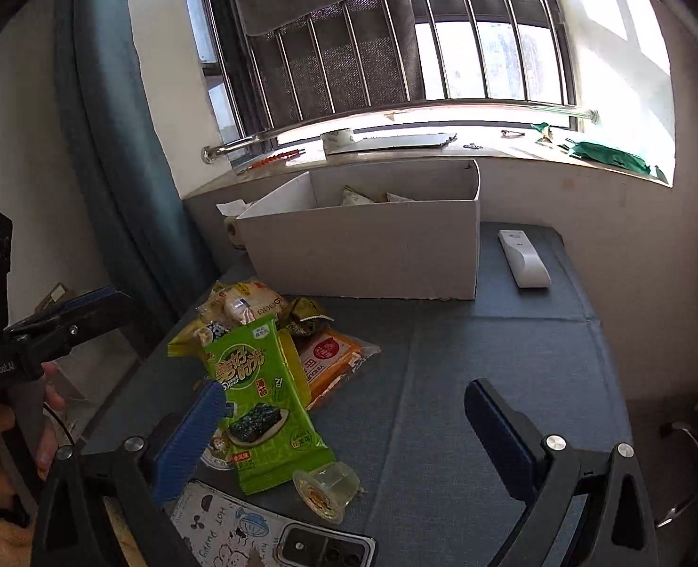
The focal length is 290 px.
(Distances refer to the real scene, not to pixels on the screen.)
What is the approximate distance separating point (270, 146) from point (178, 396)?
1102mm

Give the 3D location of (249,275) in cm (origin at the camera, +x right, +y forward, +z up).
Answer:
(-16.7, 46.8, 1.5)

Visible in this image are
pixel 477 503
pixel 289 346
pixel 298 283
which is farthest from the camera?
pixel 298 283

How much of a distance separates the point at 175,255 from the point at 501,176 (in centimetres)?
75.1

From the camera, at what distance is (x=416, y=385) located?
0.237 metres

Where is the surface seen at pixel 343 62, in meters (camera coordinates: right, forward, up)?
(-0.013, 0.739, 0.720)

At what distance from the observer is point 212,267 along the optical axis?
0.770 meters

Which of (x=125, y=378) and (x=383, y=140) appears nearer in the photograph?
(x=383, y=140)

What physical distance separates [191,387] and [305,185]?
1.205 ft

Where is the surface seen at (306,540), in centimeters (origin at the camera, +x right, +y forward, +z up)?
(-2.7, 13.2, -16.7)

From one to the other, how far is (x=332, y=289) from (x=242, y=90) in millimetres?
1025

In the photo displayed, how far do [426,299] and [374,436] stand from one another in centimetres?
17.6

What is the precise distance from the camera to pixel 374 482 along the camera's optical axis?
171 mm

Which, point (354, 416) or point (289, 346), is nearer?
point (354, 416)

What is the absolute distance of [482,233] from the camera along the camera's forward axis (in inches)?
17.29

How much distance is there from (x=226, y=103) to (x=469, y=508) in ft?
4.098

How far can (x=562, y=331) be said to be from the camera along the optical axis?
239 millimetres

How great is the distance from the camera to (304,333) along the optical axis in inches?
11.28

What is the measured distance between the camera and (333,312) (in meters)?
0.344

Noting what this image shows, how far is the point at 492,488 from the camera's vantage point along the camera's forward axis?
0.145 meters

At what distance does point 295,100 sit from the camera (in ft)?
2.852

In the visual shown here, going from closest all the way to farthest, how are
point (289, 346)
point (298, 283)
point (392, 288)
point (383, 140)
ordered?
point (289, 346) → point (392, 288) → point (298, 283) → point (383, 140)

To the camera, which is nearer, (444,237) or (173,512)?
(173,512)
